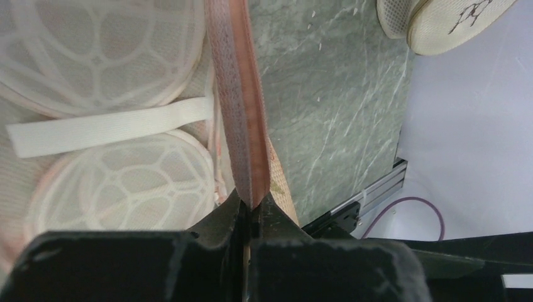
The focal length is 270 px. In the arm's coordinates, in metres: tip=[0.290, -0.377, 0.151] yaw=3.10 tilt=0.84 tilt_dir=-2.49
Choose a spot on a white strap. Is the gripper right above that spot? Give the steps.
White strap: pixel (56, 136)
Going straight down, the gripper lands at: (164, 128)
Offset right in the picture ≈ -0.077 m
Offset up in the picture ≈ 0.008 m (measured parallel to the ground, though from here the point appears below the landing spot)
Picture right, in the arm's axes = (cos(yaw), sin(yaw)) = (cos(3.10), sin(3.10)) = (-0.999, 0.042)
Picture up, in the arm's axes = (-sin(yaw), cos(yaw)) = (-0.042, -0.999)
Move = offset right · picture right + offset up · picture up = -0.077 · (-0.999, 0.042) + 0.008 · (-0.042, -0.999) = (0.077, -0.011) m
New position = tip + move = (0.290, -0.377) + (0.077, -0.011) = (0.367, -0.388) m
Length of the move = √(0.077² + (-0.011)²) = 0.078 m
Lined up (within 0.02 m)? 0.078 ≥ 0.02, so no
